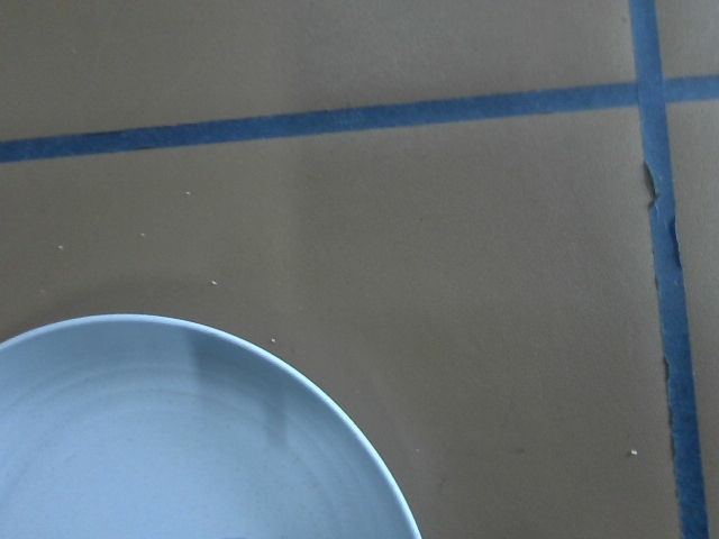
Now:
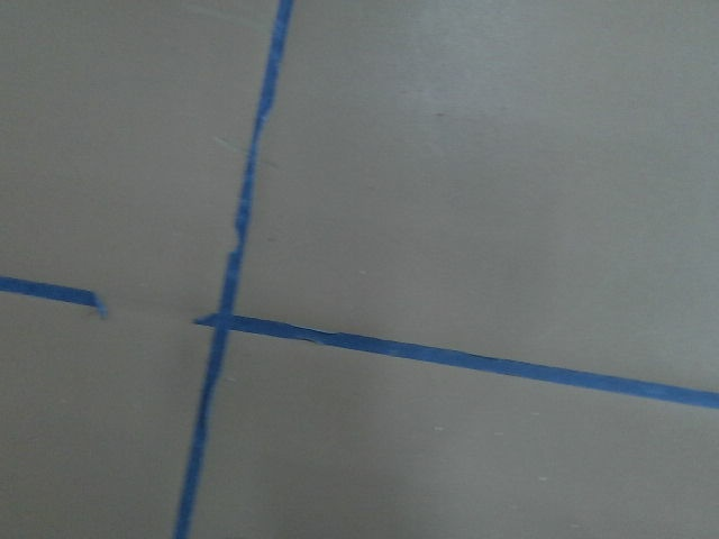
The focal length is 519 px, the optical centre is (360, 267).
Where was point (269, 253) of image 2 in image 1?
out of view
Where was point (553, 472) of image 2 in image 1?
[227, 273]
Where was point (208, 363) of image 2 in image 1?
out of view
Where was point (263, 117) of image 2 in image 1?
out of view
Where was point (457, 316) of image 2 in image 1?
[59, 89]
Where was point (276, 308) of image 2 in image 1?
out of view
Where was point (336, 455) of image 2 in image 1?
out of view
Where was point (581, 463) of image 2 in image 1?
[265, 251]
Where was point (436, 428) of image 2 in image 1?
[56, 251]
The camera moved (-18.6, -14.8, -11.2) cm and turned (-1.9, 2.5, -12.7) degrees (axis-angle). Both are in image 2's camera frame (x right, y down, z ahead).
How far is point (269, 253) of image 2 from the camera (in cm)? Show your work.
In image 1: out of view, so can't triangulate
Depth by eye ~ 34.2 cm
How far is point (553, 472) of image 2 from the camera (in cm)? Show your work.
In image 1: (227, 273)
Lens distortion: small
With the camera's turn undone = (227, 273) rotated by (1.9, -2.5, 12.7) degrees = (206, 224)
Parallax in x = 206 - 553 = -347 px
Pixels from centre = 206 - 360 = -154 px
Depth = (focal length * move right - pixels from centre * move ahead) / parallax = (519 * (-18.6) - (-154) * (-11.2)) / (-347) = (-9653.4 - 1724.8) / (-347) = -11378.2 / (-347) = 32.8 cm
